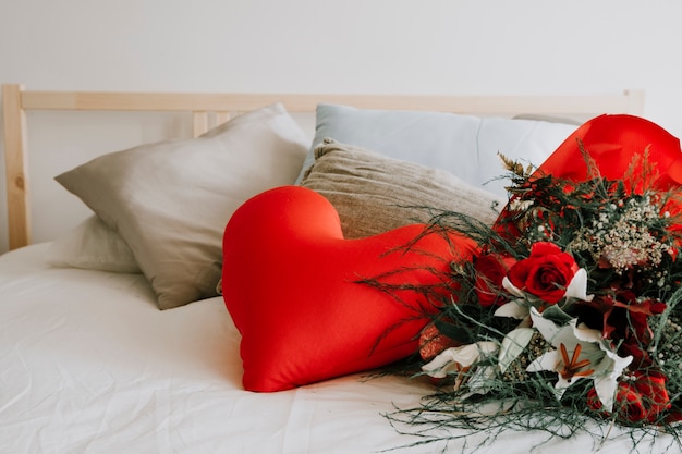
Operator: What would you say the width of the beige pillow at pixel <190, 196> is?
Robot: Best guess: 44 cm.
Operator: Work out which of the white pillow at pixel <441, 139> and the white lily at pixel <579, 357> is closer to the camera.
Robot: I'd say the white lily.
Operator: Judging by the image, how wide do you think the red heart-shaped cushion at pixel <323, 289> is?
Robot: Best guess: 38 cm.
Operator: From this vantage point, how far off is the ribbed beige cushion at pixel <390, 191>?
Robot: Somewhere near 204 cm.
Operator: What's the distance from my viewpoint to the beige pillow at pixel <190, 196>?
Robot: It's 231 cm away.
